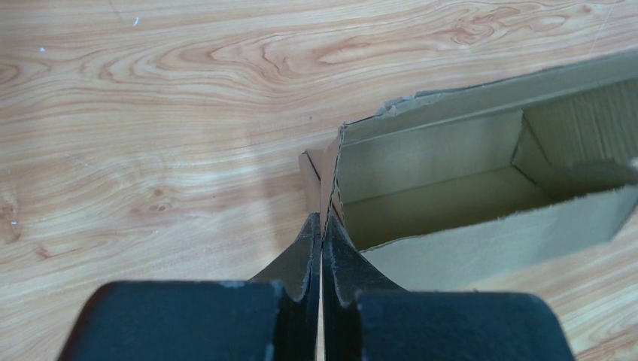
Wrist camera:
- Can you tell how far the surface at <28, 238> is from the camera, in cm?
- 20.6 cm
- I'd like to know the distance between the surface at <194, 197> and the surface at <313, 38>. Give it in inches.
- 6.1 in
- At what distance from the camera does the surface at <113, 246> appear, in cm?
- 21.5 cm
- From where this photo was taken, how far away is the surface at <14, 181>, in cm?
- 20.9 cm
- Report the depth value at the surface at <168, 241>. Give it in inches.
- 8.7 in
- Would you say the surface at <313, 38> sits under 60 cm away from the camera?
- Yes
